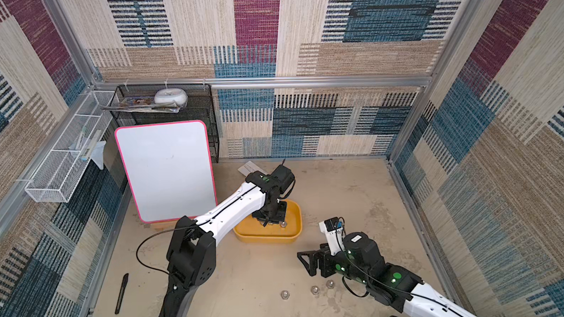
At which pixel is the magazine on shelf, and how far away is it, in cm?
(138, 103), 93.4 cm
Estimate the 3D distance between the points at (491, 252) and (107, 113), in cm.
121.9
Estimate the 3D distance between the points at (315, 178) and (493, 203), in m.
0.578
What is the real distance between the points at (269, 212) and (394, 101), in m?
0.707
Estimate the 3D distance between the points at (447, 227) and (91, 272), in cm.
124.2
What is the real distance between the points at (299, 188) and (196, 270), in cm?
67.9
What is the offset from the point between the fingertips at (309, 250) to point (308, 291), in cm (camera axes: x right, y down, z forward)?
1.2, 14.6, 6.6
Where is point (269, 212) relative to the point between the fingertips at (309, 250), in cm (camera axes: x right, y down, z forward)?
-11.8, -11.4, -2.2
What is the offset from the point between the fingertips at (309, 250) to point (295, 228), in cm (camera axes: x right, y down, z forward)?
-0.7, -3.3, 20.8
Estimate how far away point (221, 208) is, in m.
0.587
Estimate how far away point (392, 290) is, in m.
0.549
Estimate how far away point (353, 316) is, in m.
0.815
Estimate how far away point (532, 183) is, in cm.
63.9
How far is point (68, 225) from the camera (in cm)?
82.7
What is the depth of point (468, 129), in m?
0.827
